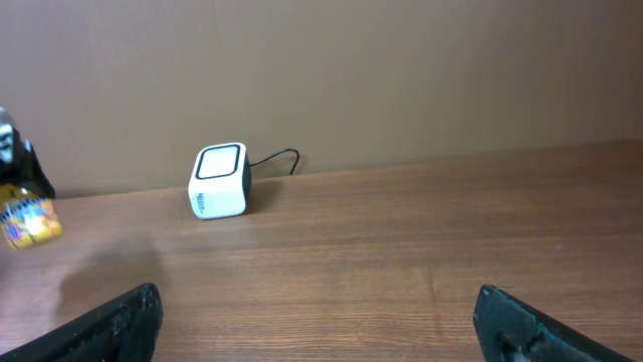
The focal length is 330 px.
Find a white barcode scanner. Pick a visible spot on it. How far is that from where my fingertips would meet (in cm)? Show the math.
Where the fingertips would meet: at (317, 299), depth ≈ 9.5 cm
White barcode scanner: at (222, 177), depth ≈ 52.1 cm
Ahead = object depth - fingertip depth = 52.1 - 9.5 = 42.6 cm
Right of the fingertips ≈ -15.3 cm
Down from the fingertips ≈ -3.9 cm
Total distance = √(ahead² + right² + down²) = √(42.6² + (-15.3)² + (-3.9)²) = 45.4 cm
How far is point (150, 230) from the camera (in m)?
0.531
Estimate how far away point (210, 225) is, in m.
0.516
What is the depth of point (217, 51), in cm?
57.3
